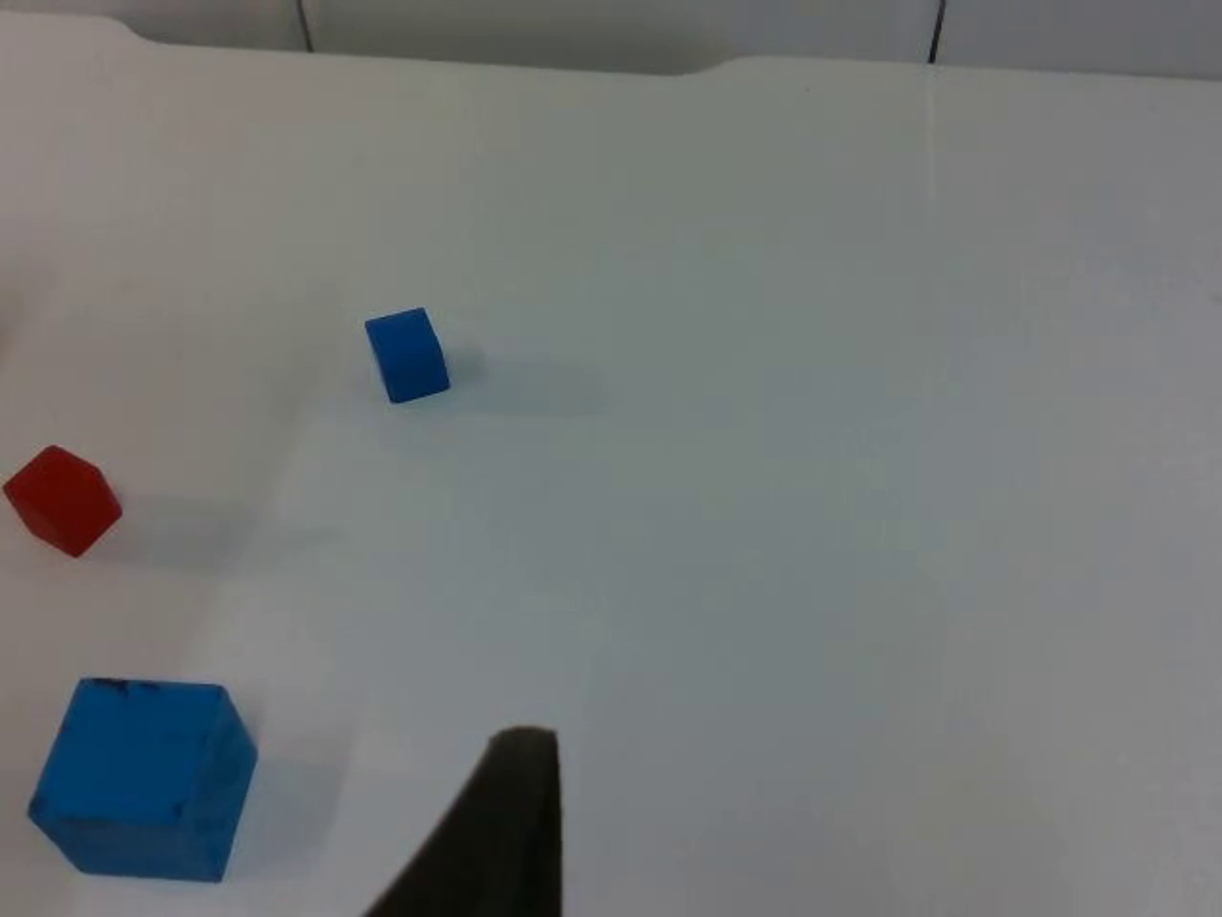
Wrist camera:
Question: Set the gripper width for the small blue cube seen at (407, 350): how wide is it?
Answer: approx. 1.2 inches

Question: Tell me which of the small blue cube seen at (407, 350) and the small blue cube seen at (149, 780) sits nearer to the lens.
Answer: the small blue cube seen at (149, 780)

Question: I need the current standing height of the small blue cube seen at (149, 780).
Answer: approx. 1.8 inches

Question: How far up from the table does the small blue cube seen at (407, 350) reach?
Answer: approx. 1.2 inches

